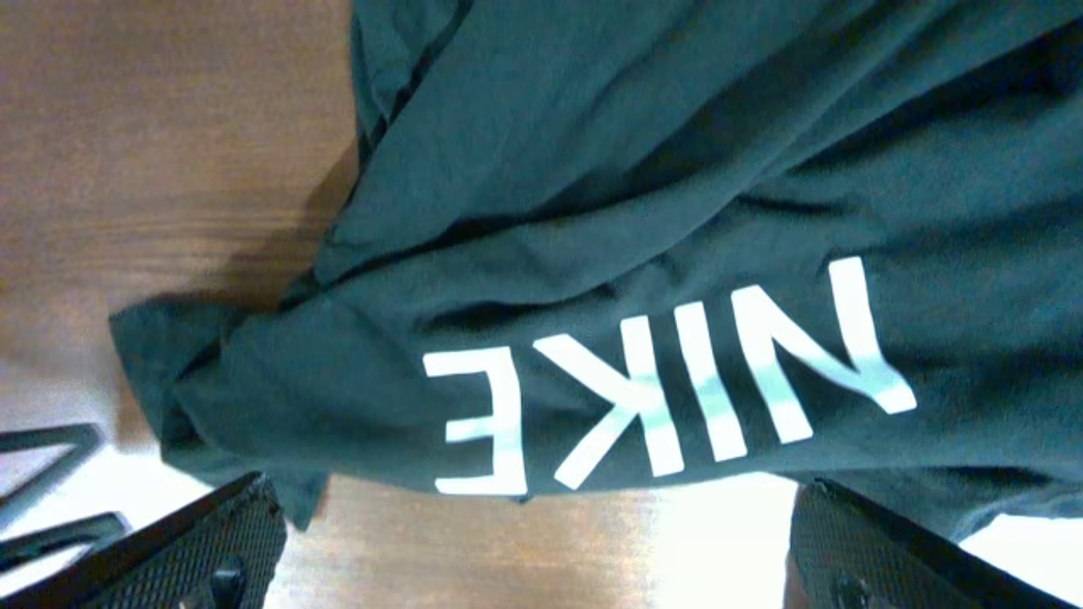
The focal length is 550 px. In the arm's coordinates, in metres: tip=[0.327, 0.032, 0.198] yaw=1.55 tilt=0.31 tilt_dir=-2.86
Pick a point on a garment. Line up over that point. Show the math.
Garment: at (701, 256)
Spot straight below the gripper: (573, 322)
Error right in the image ≈ 0.063 m
Error up in the image ≈ 0.034 m
Image right, in the arm's axes = (cos(yaw), sin(yaw)) = (cos(1.55), sin(1.55)) = (0.021, 1.000)
Image up, in the arm's axes = (-sin(yaw), cos(yaw)) = (-1.000, 0.021)
Move = error right × image right + error up × image up = 0.063 × (0.021, 1.000) + 0.034 × (-1.000, 0.021) = (-0.033, 0.064) m
New position = tip + move = (0.327, 0.032) + (-0.033, 0.064) = (0.294, 0.096) m
Length of the move = √((-0.033)² + 0.064²) = 0.072 m
Lined up to begin with (within 0.02 m)? 0.072 ≥ 0.02, so no
